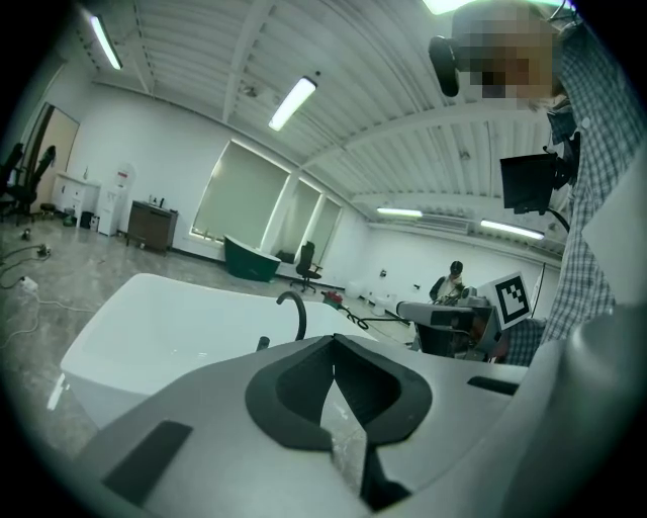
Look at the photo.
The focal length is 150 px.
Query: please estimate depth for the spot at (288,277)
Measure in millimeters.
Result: 4000 millimeters.
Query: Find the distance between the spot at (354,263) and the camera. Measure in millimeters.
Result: It's roughly 5374 millimeters from the lens.
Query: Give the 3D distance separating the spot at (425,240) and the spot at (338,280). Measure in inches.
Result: 117.9 inches
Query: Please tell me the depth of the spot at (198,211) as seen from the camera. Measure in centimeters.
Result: About 256.3 centimeters.
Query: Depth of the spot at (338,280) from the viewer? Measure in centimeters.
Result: Approximately 511.0 centimeters.
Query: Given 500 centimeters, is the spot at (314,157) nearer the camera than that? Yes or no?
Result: Yes
